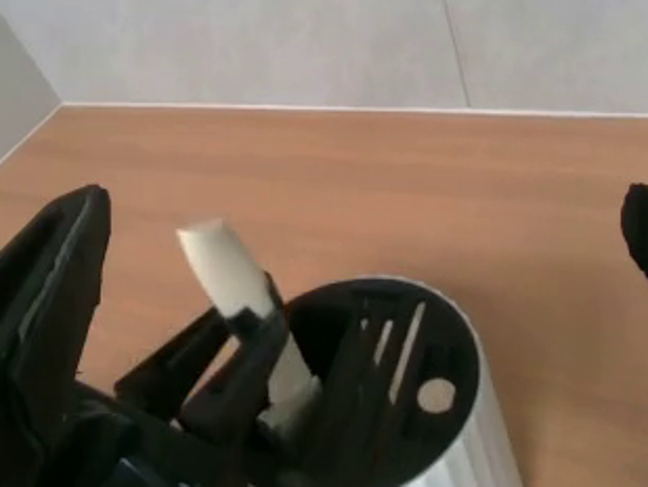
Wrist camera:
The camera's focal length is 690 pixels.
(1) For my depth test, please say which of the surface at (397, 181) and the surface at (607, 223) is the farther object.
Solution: I think the surface at (397, 181).
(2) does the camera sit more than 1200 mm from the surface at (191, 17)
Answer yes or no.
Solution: No
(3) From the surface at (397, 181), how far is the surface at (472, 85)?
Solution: Around 135 mm, point to point.
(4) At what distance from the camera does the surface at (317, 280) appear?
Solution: Approximately 688 mm.
